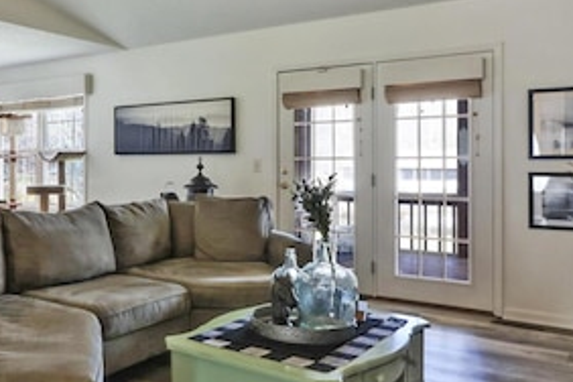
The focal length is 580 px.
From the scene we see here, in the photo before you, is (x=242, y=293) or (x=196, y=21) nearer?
(x=242, y=293)

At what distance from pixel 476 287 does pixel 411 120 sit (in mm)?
1298

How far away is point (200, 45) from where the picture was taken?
5501mm

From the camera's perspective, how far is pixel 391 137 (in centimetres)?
485

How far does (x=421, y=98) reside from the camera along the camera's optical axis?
469 cm

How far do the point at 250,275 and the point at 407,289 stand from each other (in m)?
1.78

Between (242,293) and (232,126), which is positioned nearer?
(242,293)

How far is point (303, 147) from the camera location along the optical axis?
5.18 meters

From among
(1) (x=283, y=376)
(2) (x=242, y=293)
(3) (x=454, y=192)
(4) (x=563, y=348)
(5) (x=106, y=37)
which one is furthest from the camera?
(5) (x=106, y=37)

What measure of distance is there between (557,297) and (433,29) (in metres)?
2.04

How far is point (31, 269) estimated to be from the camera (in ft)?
9.45

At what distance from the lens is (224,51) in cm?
540

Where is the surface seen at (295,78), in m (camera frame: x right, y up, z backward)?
(0.04, 0.97, -5.11)

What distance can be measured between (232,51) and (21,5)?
196 centimetres

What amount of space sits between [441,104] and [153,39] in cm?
267

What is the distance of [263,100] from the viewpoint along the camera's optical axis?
17.3 ft

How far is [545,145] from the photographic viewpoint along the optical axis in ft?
14.6

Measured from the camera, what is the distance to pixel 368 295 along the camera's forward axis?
5.03 meters

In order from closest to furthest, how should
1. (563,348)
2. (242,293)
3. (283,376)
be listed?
(283,376) → (242,293) → (563,348)

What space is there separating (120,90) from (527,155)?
3702 millimetres

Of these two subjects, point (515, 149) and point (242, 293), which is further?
point (515, 149)

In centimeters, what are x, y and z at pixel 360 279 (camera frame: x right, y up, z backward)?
(54, -70, -502)

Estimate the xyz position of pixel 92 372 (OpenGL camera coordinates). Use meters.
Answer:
(-0.64, -0.60, -1.86)
